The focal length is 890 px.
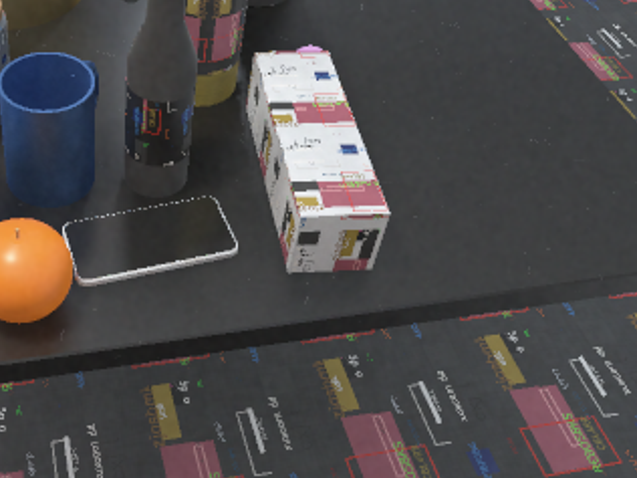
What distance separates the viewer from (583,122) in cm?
99.1

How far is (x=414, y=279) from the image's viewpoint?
0.80m

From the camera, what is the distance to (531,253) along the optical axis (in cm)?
84.9

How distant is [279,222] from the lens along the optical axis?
2.630ft

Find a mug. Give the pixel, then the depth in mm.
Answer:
[49,140], 720 mm

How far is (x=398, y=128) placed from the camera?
93.5 centimetres

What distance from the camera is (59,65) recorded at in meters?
0.76

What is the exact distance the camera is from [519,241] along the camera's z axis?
0.86 meters
